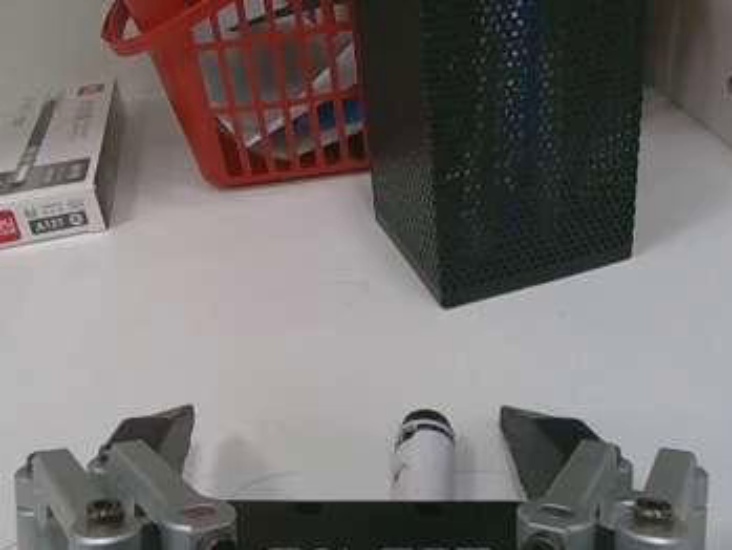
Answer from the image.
> how far the small box located at (42, 162) from pixel (189, 519)
Estimated: 28.6 centimeters.
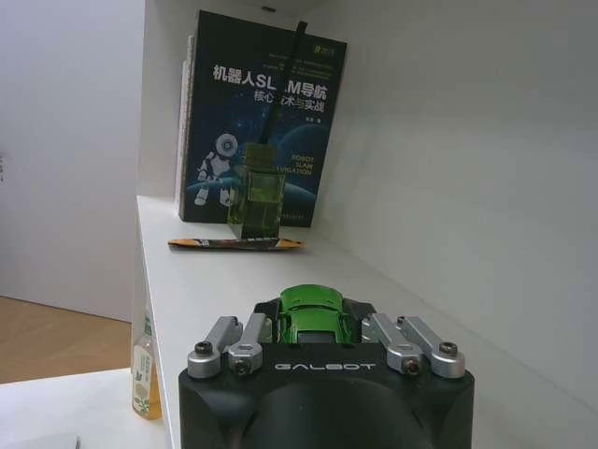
> how far pixel (270, 165) from pixel (156, 145)
Estimated: 25.4 centimeters.
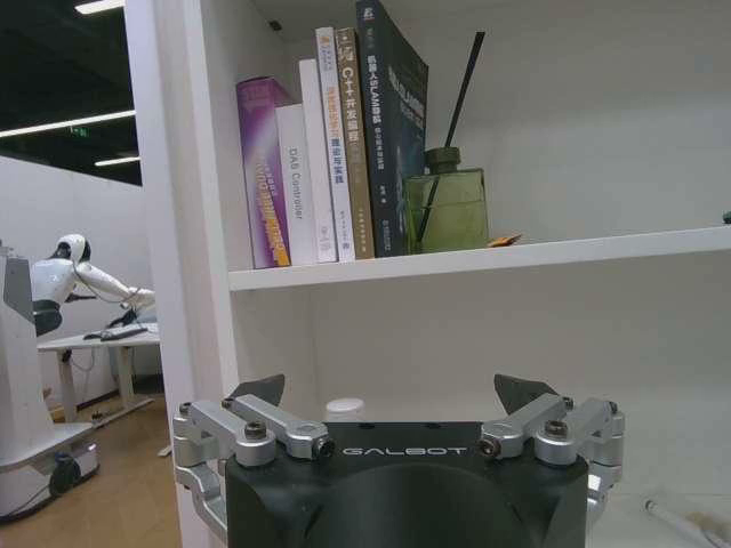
> how far the green diffuser located at (446, 206) from pixel (117, 32)
Estimated: 545.7 centimeters.
